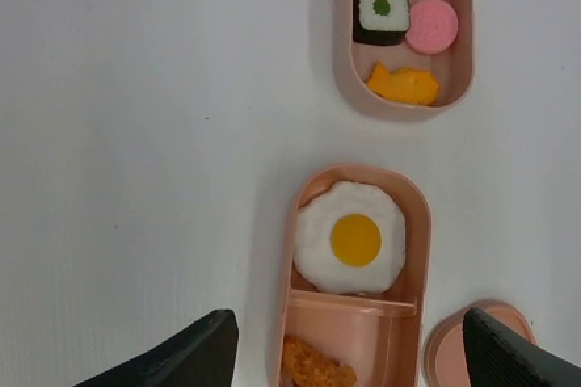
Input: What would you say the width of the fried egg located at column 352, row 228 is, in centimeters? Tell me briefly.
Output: Maybe 8.4 cm.
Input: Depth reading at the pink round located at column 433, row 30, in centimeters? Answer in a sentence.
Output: It's roughly 40.0 cm from the lens.
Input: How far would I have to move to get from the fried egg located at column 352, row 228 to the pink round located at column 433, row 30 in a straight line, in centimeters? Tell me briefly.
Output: Around 17.0 cm, point to point.
